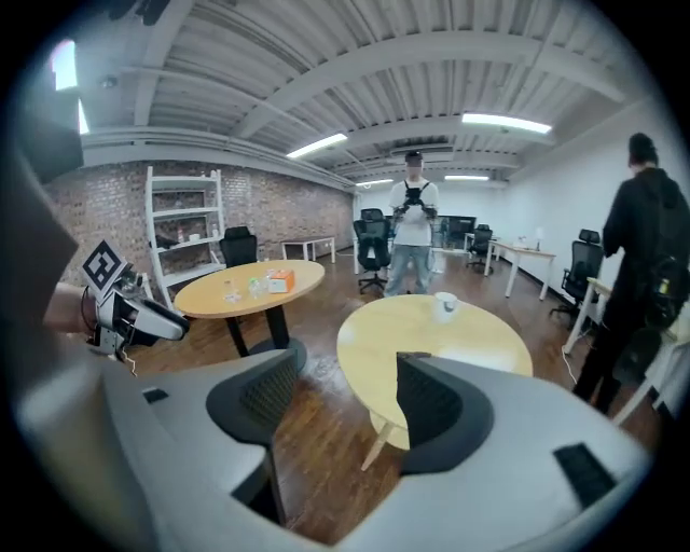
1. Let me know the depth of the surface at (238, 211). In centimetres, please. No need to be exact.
Roughly 273 centimetres.
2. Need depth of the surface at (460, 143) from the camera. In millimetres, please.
2664 millimetres or so.
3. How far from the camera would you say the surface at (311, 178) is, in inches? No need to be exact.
Approximately 169 inches.
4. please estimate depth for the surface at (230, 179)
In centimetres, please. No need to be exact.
244 centimetres, roughly.
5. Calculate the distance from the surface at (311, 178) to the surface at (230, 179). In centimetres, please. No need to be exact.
My estimate is 241 centimetres.
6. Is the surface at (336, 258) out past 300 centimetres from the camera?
Yes
